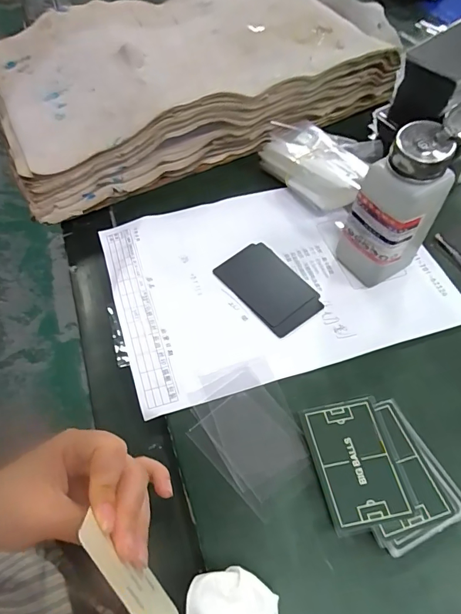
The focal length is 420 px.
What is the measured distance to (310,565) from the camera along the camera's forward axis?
26.9 cm

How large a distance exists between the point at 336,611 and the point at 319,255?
292 millimetres

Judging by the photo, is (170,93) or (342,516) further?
(170,93)

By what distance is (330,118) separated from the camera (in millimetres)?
527

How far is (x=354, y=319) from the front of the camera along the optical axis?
14.98 inches

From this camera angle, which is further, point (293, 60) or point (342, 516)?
point (293, 60)

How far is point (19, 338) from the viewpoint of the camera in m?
1.231

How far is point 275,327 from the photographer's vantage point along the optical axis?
0.373 metres

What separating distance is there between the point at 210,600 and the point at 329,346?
21.3cm

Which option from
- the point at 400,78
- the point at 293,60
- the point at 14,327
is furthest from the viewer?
the point at 14,327

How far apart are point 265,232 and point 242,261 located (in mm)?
43

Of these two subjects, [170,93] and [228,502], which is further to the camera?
[170,93]

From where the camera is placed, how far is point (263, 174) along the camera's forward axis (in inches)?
18.55

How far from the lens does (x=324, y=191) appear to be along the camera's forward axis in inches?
17.53

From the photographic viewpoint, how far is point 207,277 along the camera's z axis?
403 millimetres

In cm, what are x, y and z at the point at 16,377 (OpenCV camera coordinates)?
(-64.1, 21.5, 119.4)

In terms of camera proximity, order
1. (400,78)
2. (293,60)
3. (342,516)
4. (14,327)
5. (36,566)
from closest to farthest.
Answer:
(342,516) < (36,566) < (400,78) < (293,60) < (14,327)

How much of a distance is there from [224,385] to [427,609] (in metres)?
0.195

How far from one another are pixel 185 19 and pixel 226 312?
412 mm

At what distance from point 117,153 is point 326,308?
0.825 ft

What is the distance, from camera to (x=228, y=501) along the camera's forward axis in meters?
0.292

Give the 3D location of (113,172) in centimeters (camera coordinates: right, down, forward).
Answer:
(-12.1, -13.3, 43.5)

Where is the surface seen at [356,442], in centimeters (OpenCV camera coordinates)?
(8.9, 10.0, 30.2)
